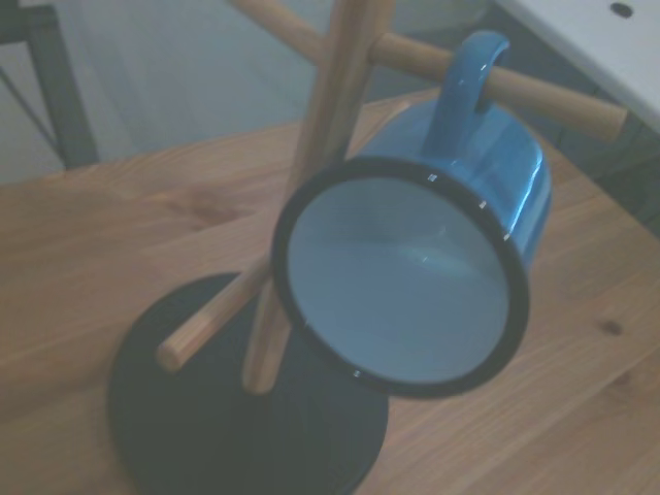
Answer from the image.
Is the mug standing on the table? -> No, it's hanging
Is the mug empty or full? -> Empty
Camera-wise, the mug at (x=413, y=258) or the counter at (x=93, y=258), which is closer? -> mug
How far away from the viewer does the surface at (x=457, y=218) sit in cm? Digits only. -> 19.1
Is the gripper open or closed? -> Can't tell, the gripper isn't visible
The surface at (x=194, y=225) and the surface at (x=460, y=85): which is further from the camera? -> surface at (x=194, y=225)
